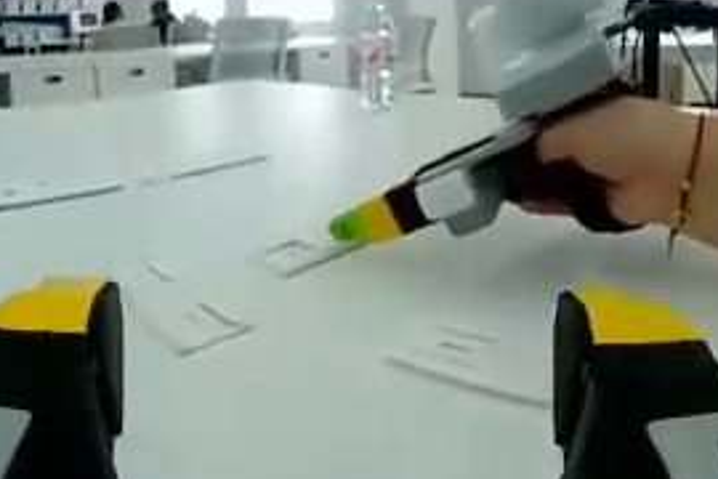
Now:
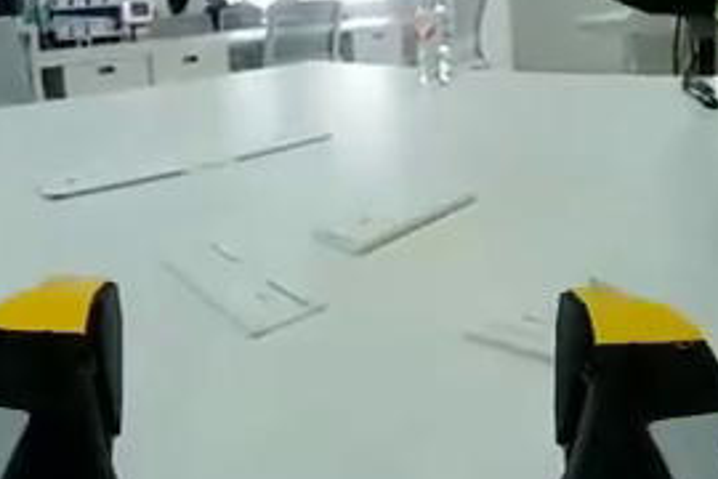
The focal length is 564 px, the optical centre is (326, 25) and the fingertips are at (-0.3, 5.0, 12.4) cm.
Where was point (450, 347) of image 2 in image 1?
[374, 372]
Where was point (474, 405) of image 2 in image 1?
[410, 429]
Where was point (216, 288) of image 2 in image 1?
[149, 307]
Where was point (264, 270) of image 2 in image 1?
[194, 290]
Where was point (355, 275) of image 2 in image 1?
[282, 298]
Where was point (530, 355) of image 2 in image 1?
[450, 381]
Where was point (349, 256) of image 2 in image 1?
[277, 279]
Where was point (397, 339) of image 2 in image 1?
[320, 361]
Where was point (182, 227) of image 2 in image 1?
[119, 244]
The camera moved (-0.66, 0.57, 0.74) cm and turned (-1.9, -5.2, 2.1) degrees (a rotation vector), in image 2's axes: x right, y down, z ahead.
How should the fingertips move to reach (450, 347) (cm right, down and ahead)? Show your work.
In image 1: (374, 372)
Lens distortion: too large to triangulate
Depth by eye ≈ 19.0 cm
Right of the camera ≈ 4.8 cm
Down from the camera ≈ 12.5 cm
Offset = (right, down, depth) − fingertips = (4.8, 12.5, 19.0) − (-0.3, 5.0, 12.4) = (5.1, 7.5, 6.6) cm
Would closing now pinch that exact spot? no
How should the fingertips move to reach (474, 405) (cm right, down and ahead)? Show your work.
In image 1: (410, 429)
Lens distortion: too large to triangulate
Depth by eye ≈ 15.1 cm
Right of the camera ≈ 4.9 cm
Down from the camera ≈ 12.6 cm
Offset = (right, down, depth) − fingertips = (4.9, 12.6, 15.1) − (-0.3, 5.0, 12.4) = (5.2, 7.6, 2.7) cm
Would closing now pinch that exact spot? no
